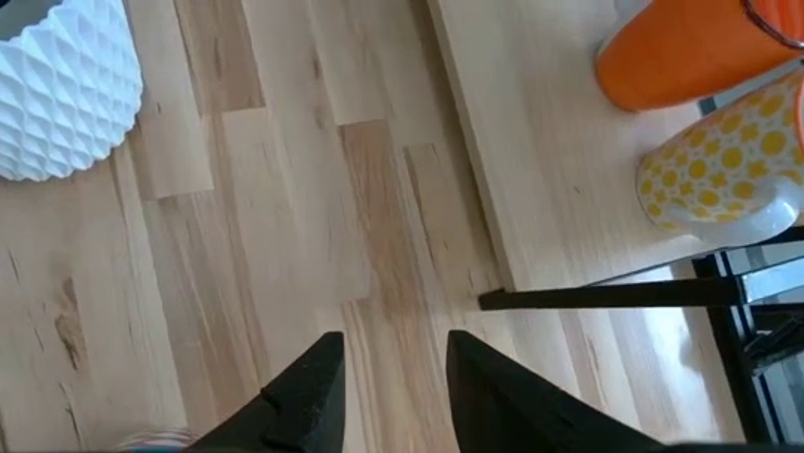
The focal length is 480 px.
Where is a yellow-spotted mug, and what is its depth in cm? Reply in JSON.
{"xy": [731, 178], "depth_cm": 26.8}
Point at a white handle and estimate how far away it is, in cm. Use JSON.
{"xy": [761, 224], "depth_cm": 27.4}
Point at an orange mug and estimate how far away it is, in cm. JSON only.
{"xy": [693, 46], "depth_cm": 26.5}
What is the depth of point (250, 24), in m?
0.325
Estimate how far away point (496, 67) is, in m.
0.320
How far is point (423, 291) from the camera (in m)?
0.333
